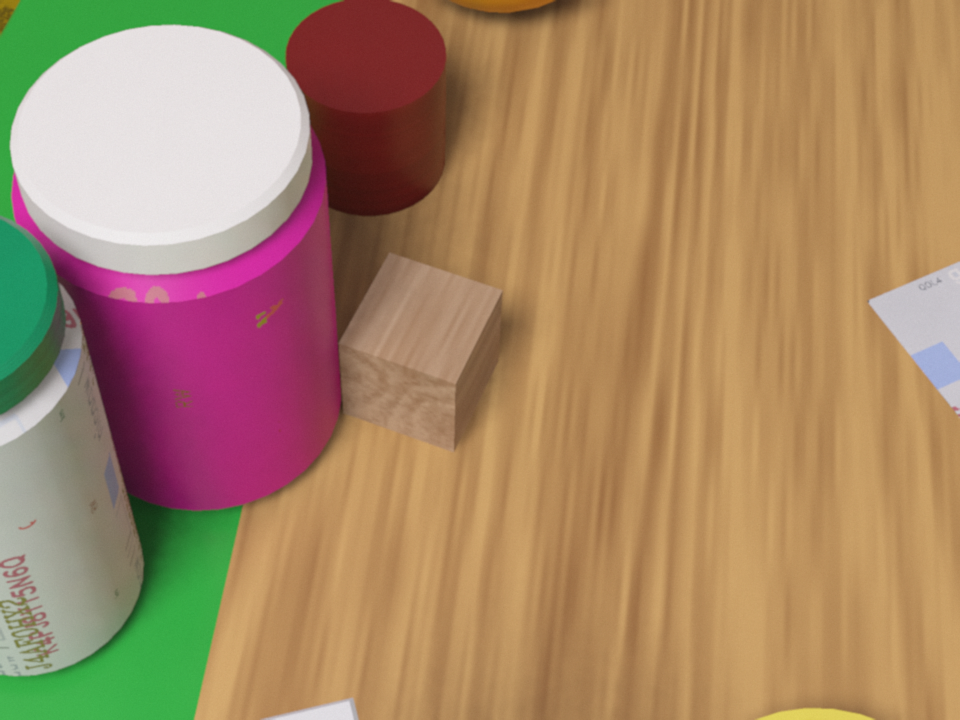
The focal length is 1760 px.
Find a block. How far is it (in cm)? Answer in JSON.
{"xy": [420, 351], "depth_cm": 49.9}
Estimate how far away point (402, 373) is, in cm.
49.9
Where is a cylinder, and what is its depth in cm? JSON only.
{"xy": [373, 101], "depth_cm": 53.7}
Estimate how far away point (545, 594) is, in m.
0.496
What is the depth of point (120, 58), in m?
0.441
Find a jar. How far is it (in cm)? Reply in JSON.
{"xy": [189, 256], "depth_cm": 41.5}
